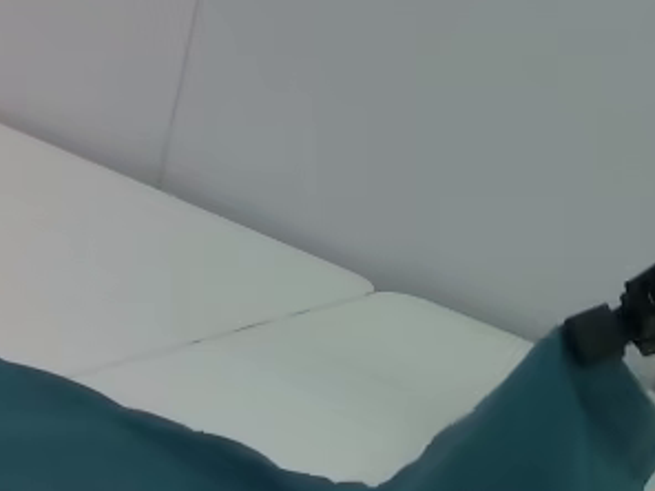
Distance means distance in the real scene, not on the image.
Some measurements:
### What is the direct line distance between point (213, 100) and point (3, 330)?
0.350 metres

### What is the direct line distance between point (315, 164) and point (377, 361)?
0.222 metres

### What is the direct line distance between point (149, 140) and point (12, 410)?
0.463 metres

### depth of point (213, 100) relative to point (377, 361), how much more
0.215 metres

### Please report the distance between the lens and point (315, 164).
0.914 metres

